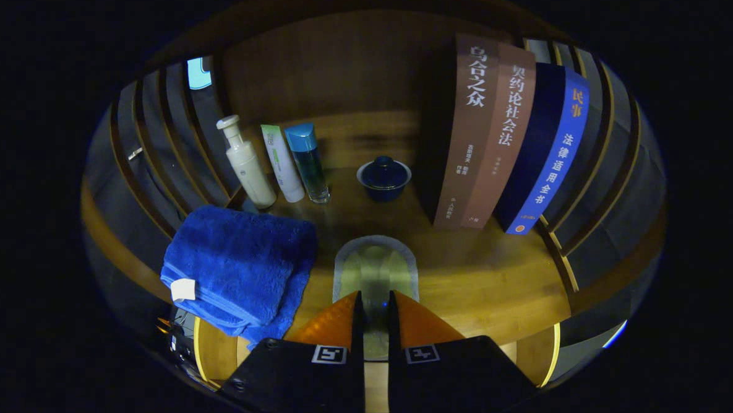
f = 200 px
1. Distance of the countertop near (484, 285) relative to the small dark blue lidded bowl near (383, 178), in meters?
I'd say 0.200 m.
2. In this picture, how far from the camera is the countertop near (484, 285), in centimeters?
I'd estimate 18.5 cm.
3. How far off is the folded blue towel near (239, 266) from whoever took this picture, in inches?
It's roughly 6.5 in from the lens.
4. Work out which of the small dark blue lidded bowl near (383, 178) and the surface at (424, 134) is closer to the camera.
The small dark blue lidded bowl near (383, 178).
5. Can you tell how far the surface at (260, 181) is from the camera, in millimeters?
284 mm or so.
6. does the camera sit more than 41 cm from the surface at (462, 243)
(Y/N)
N
